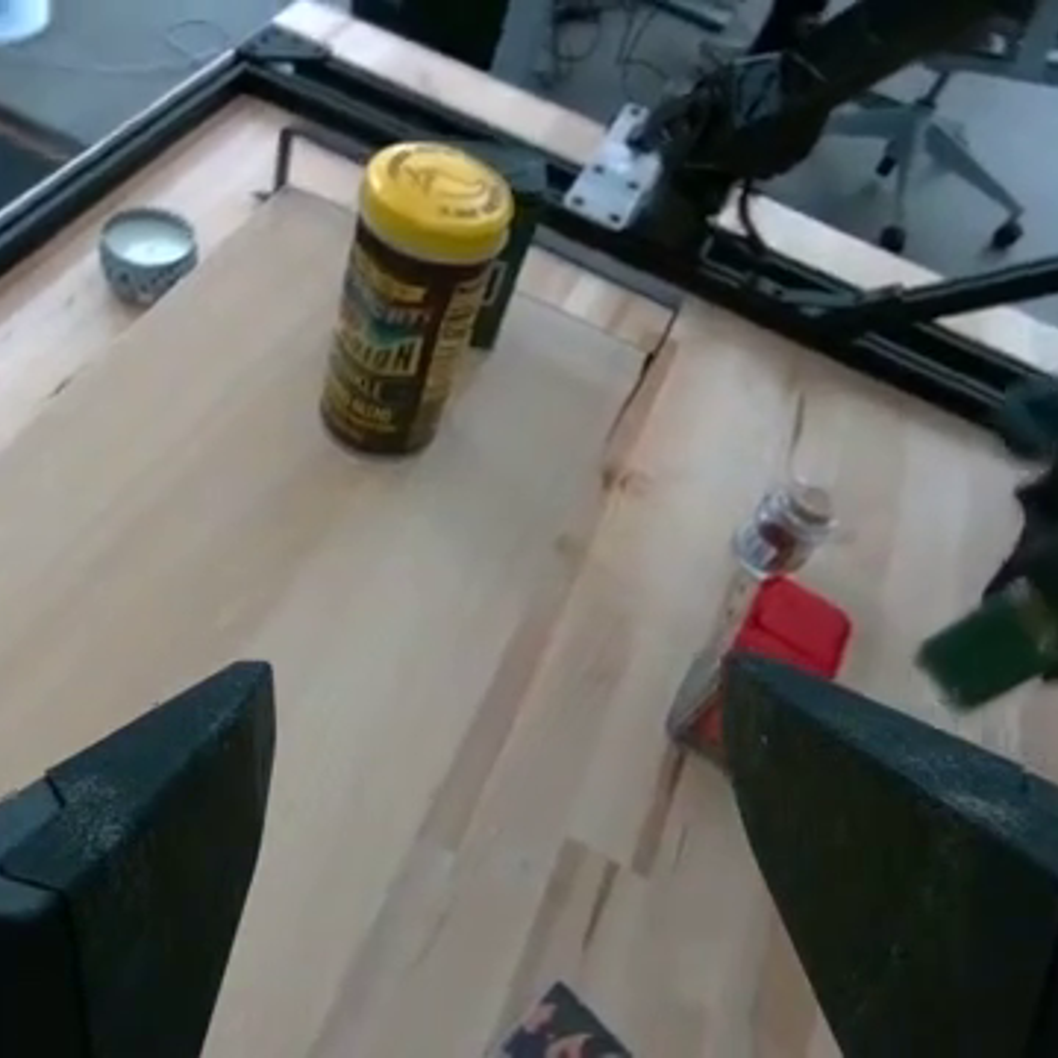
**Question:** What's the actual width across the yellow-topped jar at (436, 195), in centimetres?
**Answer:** 4.5 cm

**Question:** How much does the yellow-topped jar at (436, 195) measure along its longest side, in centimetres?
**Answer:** 11.2 cm

